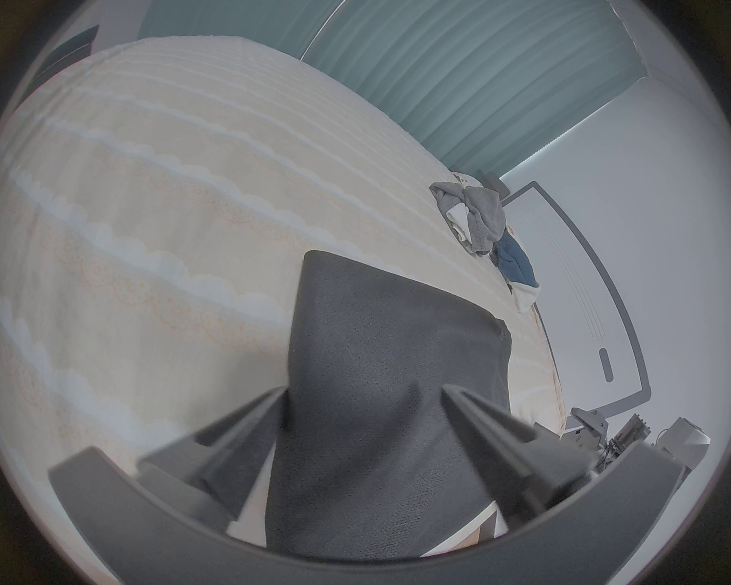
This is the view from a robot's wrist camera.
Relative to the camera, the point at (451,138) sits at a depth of 1.16 meters.
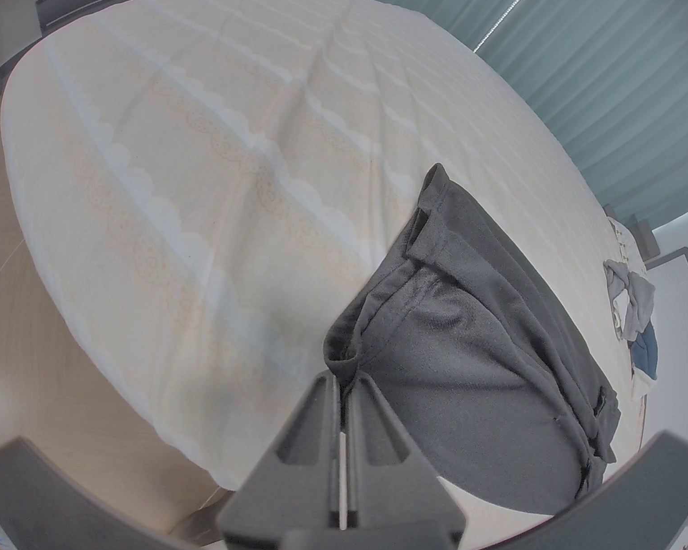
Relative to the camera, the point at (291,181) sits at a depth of 0.13 meters.
